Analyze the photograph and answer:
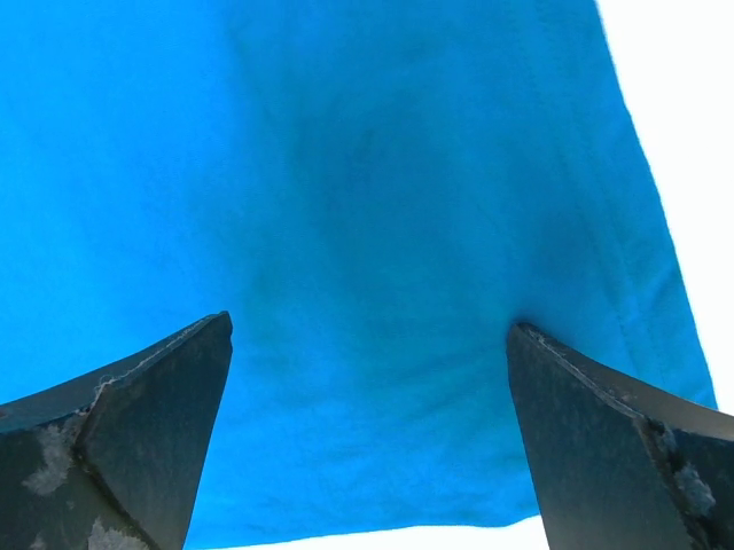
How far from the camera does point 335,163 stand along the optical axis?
5.91 inches

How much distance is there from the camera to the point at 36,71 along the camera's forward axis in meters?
0.165

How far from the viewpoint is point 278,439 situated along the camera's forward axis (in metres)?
0.190

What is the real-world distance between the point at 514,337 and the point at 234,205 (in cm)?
9.7

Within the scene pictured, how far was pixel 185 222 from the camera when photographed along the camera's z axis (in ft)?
0.556

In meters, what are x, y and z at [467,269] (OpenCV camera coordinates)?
(0.031, -0.002, 0.151)

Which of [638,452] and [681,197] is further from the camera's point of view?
[681,197]

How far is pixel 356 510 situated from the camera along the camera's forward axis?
19.2cm

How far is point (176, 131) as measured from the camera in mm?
159

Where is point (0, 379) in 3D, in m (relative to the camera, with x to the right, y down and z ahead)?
(-0.160, 0.046, 0.218)

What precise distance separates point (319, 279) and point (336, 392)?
4.3 centimetres

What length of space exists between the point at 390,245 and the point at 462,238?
2.2 centimetres

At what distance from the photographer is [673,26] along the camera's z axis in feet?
0.389

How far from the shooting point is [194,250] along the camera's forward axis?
172mm

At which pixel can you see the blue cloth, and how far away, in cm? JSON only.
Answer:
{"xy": [371, 287], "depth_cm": 16.0}

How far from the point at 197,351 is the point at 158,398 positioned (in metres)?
0.024

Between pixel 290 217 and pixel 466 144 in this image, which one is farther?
pixel 290 217
